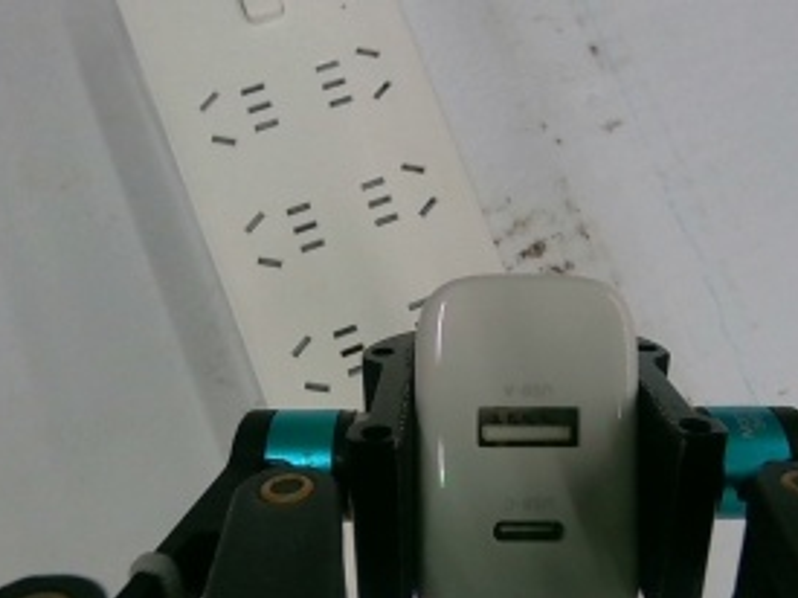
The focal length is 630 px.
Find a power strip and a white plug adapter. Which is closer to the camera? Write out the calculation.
Power strip: at (338, 213), depth ≈ 20.3 cm
White plug adapter: at (526, 338), depth ≈ 8.5 cm
Depths: 8.5 < 20.3
Answer: white plug adapter
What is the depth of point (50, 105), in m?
0.22
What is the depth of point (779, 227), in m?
0.25
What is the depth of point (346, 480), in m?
0.08
